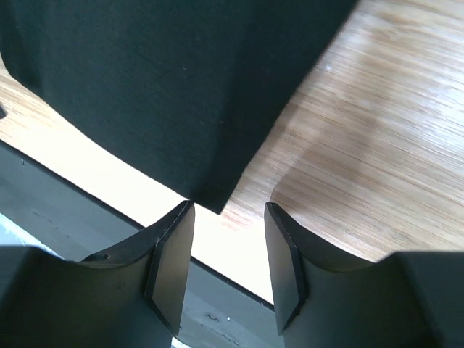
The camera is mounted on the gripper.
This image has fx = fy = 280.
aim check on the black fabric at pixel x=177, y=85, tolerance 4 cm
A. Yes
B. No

B.

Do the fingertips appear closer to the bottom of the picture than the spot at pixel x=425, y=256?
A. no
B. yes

A.

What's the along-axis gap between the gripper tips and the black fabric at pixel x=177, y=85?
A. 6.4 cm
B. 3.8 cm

B.

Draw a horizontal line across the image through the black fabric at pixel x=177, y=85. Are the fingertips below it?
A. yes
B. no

A.

